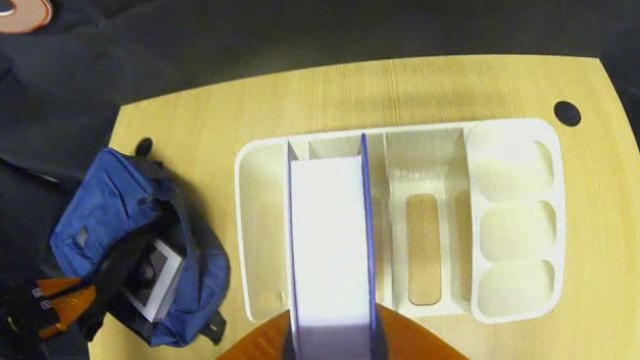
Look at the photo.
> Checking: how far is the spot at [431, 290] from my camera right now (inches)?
Approx. 17.0 in.
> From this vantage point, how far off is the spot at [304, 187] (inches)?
Approx. 5.6 in.
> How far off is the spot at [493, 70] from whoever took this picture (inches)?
Approx. 19.4 in.
